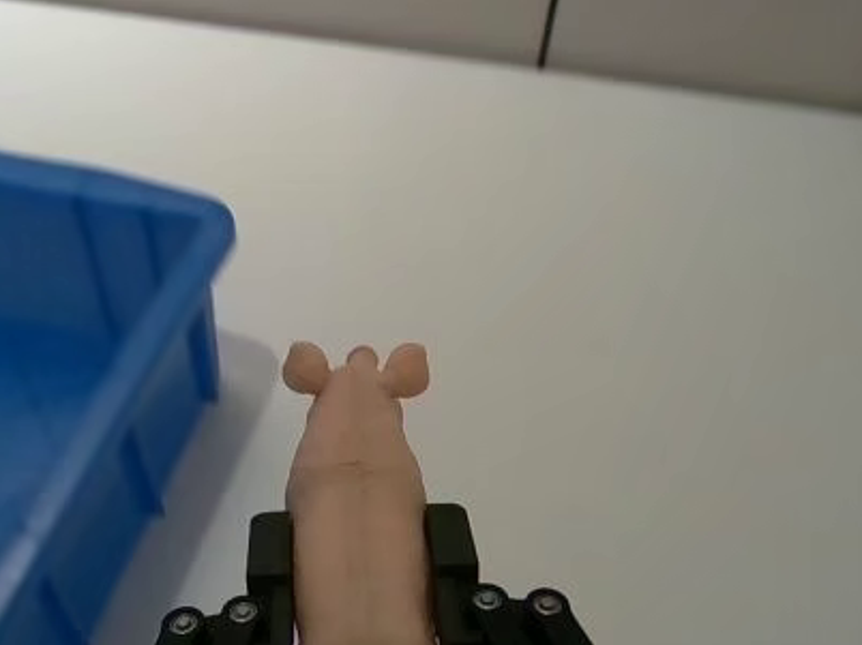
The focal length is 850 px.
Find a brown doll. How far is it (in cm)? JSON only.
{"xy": [354, 491], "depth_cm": 16.1}
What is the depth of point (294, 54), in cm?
46.9
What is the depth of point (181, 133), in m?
0.418
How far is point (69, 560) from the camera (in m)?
0.213
